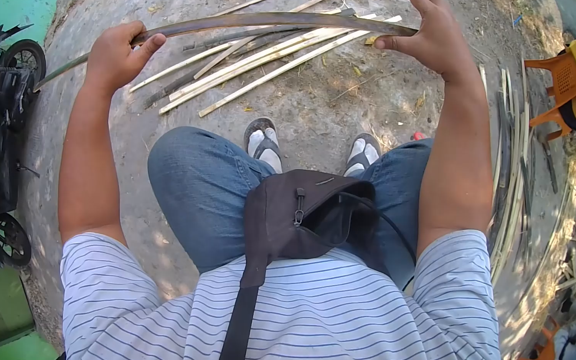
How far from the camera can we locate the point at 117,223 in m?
0.27

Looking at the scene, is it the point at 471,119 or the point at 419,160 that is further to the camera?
the point at 419,160

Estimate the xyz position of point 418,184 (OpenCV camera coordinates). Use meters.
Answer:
(0.199, 0.009, 0.321)

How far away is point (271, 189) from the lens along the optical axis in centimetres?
33.4

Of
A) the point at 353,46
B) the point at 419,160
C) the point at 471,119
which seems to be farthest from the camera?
the point at 353,46

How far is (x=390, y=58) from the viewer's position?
0.71 meters

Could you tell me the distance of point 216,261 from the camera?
0.38 m

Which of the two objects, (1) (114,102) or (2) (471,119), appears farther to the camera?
(1) (114,102)

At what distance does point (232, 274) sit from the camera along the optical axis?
289 millimetres

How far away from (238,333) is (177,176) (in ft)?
0.81

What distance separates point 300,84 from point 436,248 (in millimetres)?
637

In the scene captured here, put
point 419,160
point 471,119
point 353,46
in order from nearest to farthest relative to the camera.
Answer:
point 471,119
point 419,160
point 353,46

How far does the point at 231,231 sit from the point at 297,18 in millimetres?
746

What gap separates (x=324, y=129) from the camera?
0.72 metres

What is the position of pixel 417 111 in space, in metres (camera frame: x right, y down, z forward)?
(0.450, -0.230, 0.703)

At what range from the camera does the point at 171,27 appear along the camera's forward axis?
738 millimetres

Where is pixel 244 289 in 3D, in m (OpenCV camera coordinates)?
(-0.044, 0.114, 0.224)

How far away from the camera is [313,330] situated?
204mm

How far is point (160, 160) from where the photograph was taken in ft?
1.07

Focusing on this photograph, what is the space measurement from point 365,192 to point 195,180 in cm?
26.3

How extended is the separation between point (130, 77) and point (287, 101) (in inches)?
21.58

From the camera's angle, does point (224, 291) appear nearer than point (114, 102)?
Yes

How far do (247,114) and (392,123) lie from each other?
0.48 m
